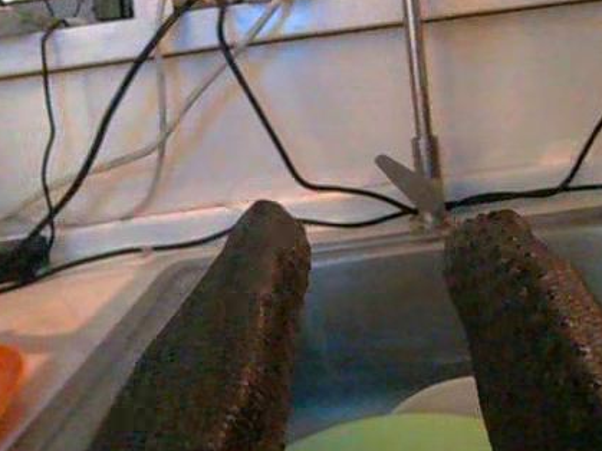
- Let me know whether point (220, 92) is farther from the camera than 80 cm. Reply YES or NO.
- NO
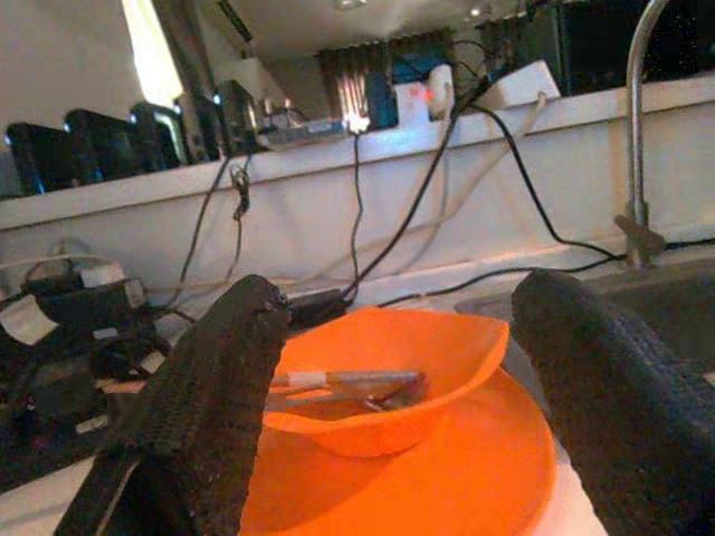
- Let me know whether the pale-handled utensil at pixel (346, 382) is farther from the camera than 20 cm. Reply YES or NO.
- YES
